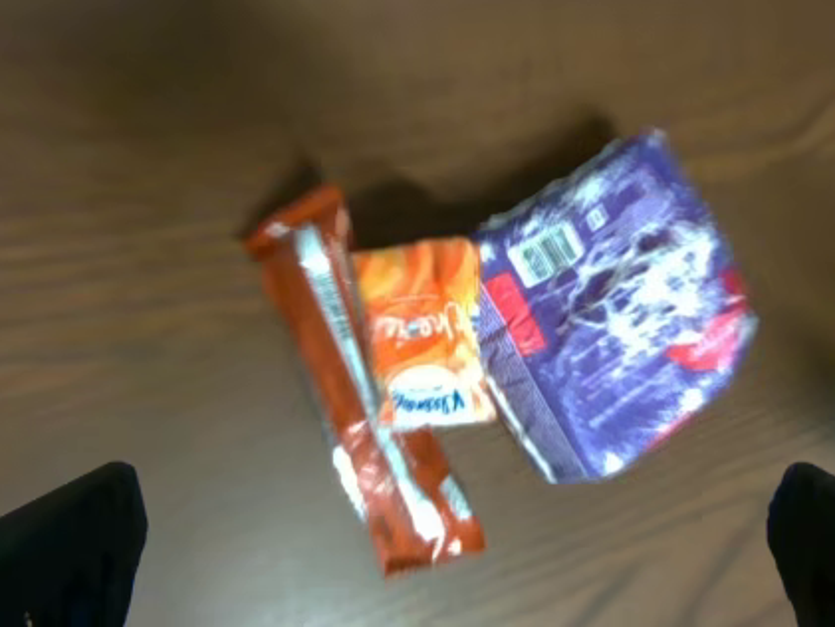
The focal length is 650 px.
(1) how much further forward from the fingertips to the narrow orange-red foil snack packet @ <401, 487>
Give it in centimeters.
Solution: 13.5 cm
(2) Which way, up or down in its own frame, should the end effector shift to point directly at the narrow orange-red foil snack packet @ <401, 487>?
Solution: down
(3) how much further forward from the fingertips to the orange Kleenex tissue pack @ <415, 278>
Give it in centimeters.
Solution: 15.7 cm
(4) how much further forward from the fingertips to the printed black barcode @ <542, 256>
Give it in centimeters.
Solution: 18.1 cm
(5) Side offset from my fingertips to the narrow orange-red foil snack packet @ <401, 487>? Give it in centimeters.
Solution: 2.1 cm left
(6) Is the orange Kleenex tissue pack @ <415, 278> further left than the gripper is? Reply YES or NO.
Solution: YES
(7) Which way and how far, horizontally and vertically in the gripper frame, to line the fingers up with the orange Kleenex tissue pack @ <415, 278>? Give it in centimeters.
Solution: 1.4 cm left, then 4.3 cm down
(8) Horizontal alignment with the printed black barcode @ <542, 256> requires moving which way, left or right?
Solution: right
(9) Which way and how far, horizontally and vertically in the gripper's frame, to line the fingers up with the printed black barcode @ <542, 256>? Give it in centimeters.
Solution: 3.9 cm right, then 4.5 cm down
